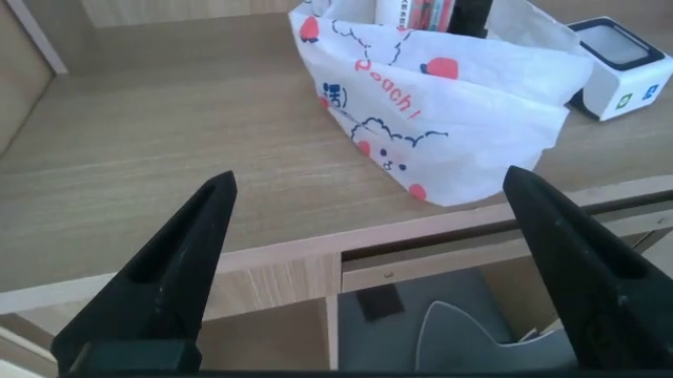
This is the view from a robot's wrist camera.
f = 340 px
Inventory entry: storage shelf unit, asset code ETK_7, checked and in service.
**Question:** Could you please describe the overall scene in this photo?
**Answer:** A light wood-grain surface holds a white container with a peach-themed print and several items standing inside it, with a small white device to its right. Two dark gripper fingers reach in from the lower left and lower right. Below the front edge of the surface, there is an open space with a grey item in it.

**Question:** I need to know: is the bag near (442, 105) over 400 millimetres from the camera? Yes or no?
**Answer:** No

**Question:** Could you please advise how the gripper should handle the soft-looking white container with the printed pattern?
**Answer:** Grip gently and keep it upright.

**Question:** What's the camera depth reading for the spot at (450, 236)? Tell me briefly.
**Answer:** The camera depth at the spot at (450, 236) is 387 millimetres.

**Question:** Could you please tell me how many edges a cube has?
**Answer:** A cube has twelve edges.

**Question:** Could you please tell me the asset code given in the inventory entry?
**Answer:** ETK_7

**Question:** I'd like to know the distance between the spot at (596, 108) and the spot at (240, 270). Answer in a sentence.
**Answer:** The straight-line distance between the spot at (596, 108) and the spot at (240, 270) is 417 millimetres.

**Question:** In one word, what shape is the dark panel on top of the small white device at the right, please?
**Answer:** Rectangular

